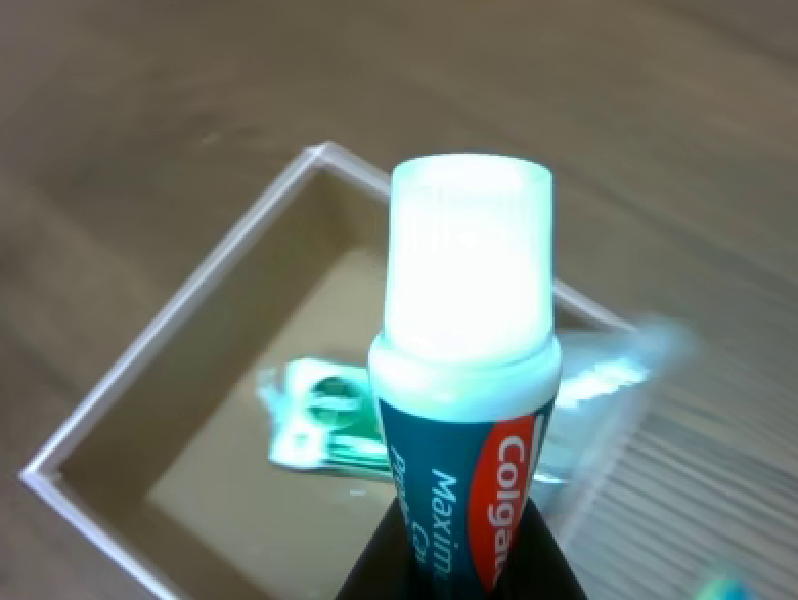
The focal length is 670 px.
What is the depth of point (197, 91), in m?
0.458
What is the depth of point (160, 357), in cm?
29.7
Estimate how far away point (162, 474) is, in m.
0.358
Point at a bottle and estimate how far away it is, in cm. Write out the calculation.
Position in the image: (467, 347)
Opposite edges: (379, 406), (551, 406)
Size in pixels = 551 - 379 = 172 px
Physical size ≈ 1.6 cm
Distance = focal length * physical size / size in pixels = 670 * 1.6 / 172 = 6.2 cm
